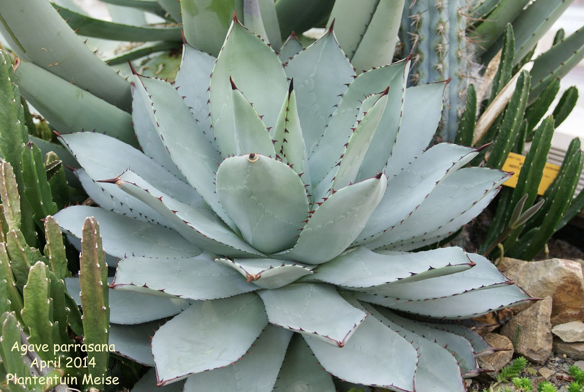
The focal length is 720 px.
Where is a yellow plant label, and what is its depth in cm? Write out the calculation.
Pixel: (516, 168)
Edges: (503, 165), (554, 178)
Apparent span = sqrt((554 - 503)^2 + (178 - 165)^2) = 53 px
Actual span: about 8.7 cm
Distance = focal length * actual span / apparent span = 720 * 8.7 / 53 = 118.2 cm
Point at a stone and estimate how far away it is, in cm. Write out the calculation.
Pixel: (532, 331)
Edges: (528, 358), (536, 302)
Apparent span = sqrt((536 - 528)^2 + (358 - 302)^2) = 57 px
Actual span: about 7.8 cm
Distance = focal length * actual span / apparent span = 720 * 7.8 / 57 = 98.5 cm
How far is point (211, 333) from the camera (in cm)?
79.2
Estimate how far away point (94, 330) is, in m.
0.765
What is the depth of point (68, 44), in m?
0.973
